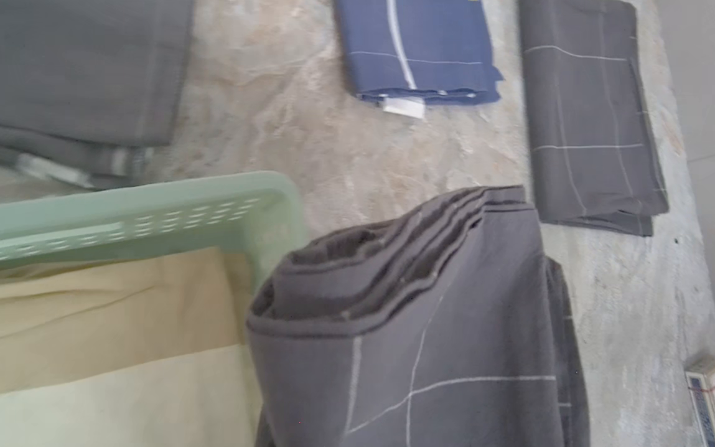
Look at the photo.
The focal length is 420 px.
Q1. Camera distance of pixel x=290, y=42? Tell me briefly.
A1. Close to 325 millimetres.

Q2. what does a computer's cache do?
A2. it keeps often-used data close at hand so it can be fetched faster.

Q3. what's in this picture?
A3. several folded cloths, mostly grey with one blue, lie on a stone-like surface next to a green plastic basket with cream and tan fabric in it.

Q4. Is pixel x=648, y=340 further away from the camera than pixel x=102, y=145?
A4. yep

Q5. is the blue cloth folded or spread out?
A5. folded up

